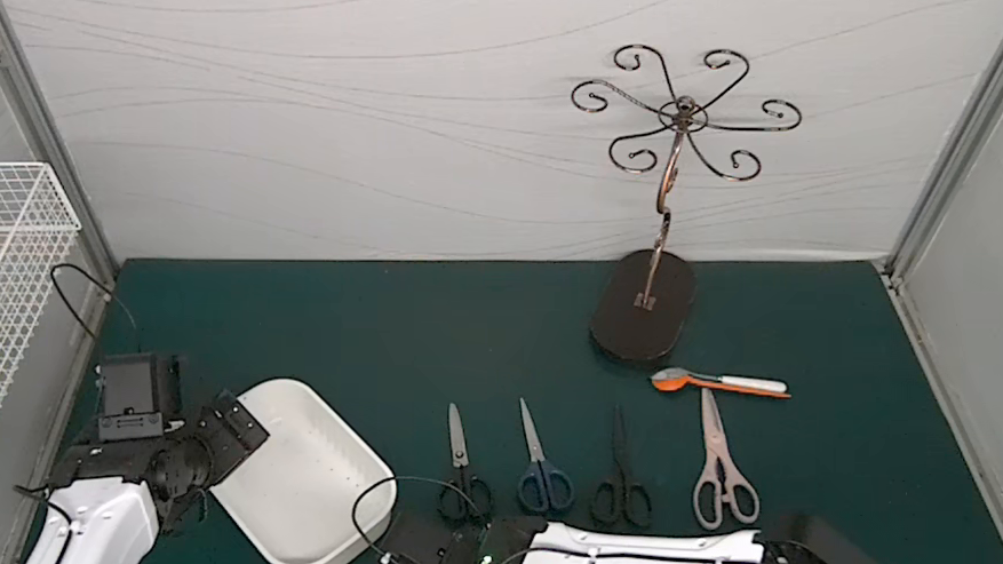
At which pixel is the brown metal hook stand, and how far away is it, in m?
(630, 322), 1.170 m
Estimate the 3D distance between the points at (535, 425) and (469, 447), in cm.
9.2
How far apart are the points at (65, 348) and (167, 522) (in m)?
0.645
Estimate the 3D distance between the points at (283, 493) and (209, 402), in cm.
21.9
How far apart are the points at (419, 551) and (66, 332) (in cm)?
75.0
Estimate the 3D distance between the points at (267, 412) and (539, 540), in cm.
50.2
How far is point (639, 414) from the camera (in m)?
1.070
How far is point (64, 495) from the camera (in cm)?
57.6
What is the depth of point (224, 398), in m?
0.822
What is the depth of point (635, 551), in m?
0.574
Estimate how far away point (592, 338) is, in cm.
113.9
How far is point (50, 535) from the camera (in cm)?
54.0
